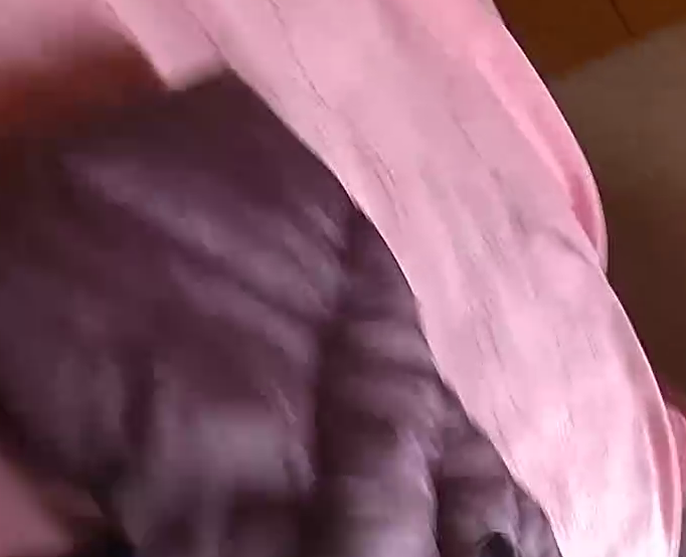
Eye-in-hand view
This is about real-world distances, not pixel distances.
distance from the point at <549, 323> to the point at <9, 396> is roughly 30.5 cm
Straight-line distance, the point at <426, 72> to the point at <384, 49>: 4.2 cm.
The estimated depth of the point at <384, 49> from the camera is 30.8 cm.
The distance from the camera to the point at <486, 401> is 25.4 cm.
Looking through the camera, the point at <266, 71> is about 21.4 cm away.
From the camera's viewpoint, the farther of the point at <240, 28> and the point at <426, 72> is the point at <426, 72>.
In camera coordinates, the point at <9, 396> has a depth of 10.0 cm.
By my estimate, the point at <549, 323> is 34.6 cm from the camera.
